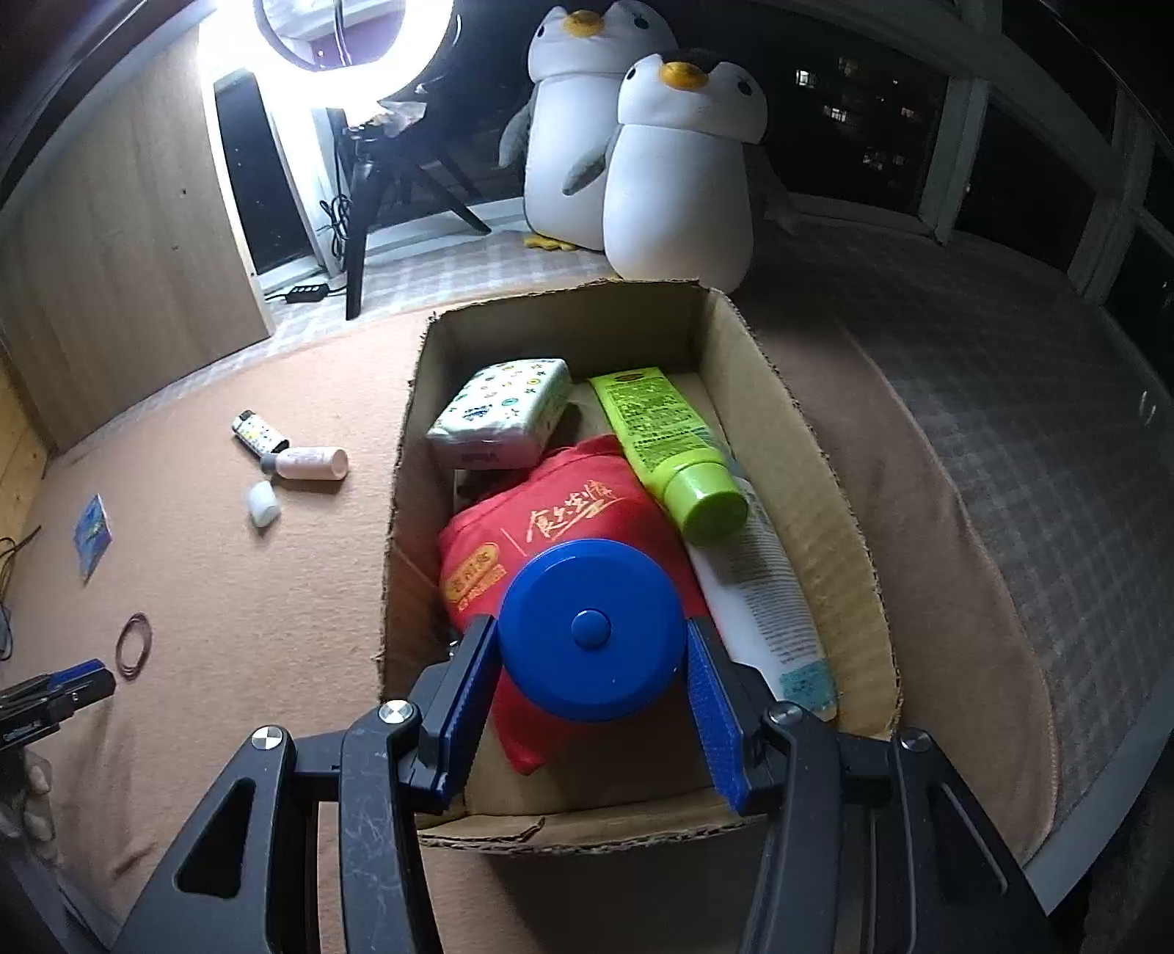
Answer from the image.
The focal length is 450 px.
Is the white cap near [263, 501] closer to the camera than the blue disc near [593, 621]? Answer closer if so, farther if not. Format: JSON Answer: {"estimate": "farther"}
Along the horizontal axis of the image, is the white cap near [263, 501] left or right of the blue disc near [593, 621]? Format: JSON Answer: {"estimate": "left"}
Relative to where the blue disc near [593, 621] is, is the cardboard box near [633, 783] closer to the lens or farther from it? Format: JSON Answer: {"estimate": "farther"}
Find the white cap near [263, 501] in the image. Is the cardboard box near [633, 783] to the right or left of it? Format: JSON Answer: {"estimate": "right"}
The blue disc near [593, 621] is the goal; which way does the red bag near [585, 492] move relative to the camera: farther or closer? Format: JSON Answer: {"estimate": "closer"}
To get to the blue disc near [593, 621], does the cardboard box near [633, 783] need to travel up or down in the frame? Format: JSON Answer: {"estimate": "up"}
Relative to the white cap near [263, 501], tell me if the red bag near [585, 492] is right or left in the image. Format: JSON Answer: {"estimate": "right"}
